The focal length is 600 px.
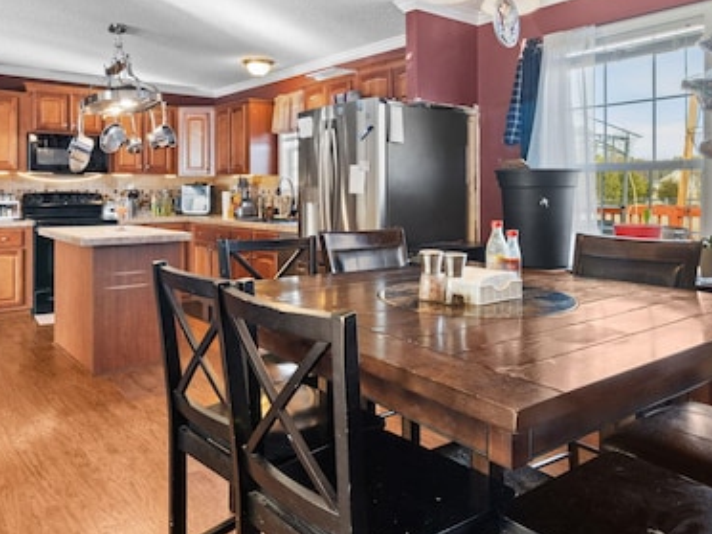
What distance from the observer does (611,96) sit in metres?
3.39

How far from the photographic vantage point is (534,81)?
11.7ft

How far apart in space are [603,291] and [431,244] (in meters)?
1.87

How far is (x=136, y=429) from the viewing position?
9.59ft

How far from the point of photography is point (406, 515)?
1.17m

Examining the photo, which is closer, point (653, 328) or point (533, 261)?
point (653, 328)

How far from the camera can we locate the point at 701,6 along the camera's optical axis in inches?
116

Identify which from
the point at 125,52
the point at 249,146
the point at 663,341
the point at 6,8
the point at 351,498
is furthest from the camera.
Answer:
the point at 249,146

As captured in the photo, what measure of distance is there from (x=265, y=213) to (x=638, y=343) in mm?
5192

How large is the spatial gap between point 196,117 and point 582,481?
6156 mm

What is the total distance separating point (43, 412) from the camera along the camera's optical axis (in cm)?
312

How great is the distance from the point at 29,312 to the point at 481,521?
5.43 meters

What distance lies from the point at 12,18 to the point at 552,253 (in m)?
3.95

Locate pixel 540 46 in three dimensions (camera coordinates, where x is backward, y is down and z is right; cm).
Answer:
(-354, -133, 111)

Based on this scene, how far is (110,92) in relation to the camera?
3.69 meters

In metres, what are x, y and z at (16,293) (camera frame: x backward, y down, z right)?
(-5.44, 0.23, -3.10)

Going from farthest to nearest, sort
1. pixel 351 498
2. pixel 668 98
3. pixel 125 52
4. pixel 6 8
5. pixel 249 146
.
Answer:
pixel 249 146 → pixel 125 52 → pixel 6 8 → pixel 668 98 → pixel 351 498

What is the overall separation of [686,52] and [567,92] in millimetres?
620

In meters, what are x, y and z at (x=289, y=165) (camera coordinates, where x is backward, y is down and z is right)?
(-6.04, -1.05, -0.68)

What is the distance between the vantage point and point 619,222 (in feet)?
11.3

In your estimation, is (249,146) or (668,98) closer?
(668,98)

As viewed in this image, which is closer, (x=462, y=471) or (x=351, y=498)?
(x=351, y=498)

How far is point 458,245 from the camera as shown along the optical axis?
3.61m
